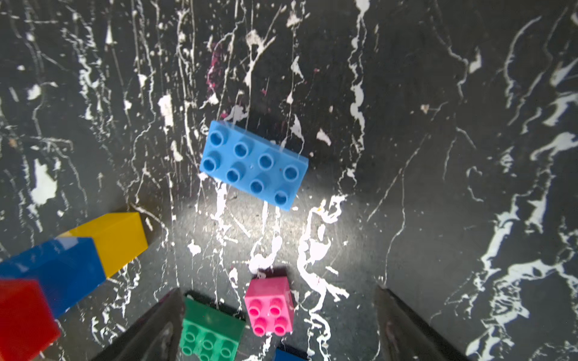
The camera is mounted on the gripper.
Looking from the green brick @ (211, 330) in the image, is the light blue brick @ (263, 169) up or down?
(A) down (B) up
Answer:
B
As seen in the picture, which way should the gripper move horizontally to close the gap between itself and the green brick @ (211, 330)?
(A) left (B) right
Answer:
A
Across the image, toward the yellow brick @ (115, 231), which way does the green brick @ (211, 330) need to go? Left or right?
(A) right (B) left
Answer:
B
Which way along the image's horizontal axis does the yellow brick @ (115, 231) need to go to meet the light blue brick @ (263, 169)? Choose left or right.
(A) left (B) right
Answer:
B
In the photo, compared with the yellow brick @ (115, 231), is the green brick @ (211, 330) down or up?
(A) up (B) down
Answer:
B
